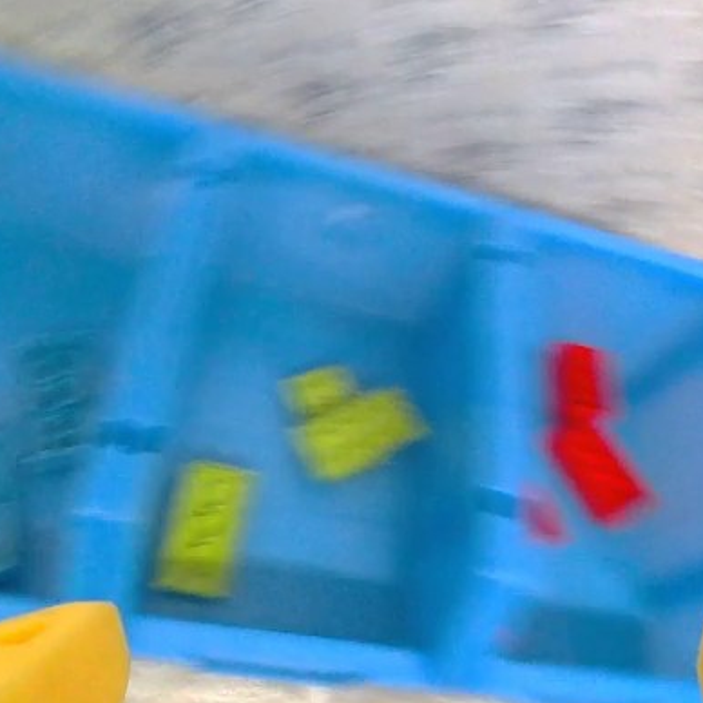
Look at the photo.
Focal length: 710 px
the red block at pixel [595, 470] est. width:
3 cm.
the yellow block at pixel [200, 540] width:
3 cm.
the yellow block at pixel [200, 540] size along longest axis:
6 cm.
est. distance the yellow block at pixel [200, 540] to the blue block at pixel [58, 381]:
12 cm.
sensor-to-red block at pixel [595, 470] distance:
43 cm.
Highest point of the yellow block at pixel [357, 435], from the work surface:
3 cm.
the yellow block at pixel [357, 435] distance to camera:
39 cm.
